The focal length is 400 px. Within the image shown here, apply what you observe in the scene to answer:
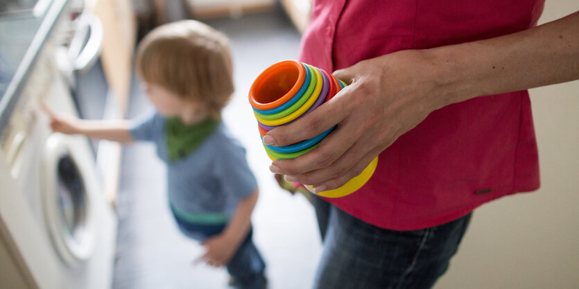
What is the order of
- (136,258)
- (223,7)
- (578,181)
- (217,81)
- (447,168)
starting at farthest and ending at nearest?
(223,7), (136,258), (217,81), (578,181), (447,168)

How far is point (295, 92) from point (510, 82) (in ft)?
0.87

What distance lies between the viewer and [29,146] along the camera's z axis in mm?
919

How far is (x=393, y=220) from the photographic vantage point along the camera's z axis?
640 millimetres

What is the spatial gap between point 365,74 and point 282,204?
153 cm

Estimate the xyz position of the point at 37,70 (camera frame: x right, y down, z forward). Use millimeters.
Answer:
(-663, -196, 1043)

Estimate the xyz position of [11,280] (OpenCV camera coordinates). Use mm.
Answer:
(-527, 258, 750)

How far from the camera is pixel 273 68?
0.49 metres

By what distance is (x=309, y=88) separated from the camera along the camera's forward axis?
1.45ft

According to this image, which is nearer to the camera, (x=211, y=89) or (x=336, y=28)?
(x=336, y=28)

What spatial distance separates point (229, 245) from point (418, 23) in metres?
0.78

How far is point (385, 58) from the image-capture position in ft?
1.59

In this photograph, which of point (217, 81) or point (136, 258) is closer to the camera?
point (217, 81)

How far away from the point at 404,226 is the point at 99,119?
4.98ft

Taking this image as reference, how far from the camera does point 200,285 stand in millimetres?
1560

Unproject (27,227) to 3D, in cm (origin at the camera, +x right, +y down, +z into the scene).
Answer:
(-52, 17, 79)

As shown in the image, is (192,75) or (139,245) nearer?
(192,75)

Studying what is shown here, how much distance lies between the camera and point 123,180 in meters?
2.09

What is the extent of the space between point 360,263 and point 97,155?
1304mm

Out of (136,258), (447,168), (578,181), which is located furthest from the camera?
(136,258)

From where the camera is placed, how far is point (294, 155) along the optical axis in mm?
474

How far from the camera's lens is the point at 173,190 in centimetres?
120

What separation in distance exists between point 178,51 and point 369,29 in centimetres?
69
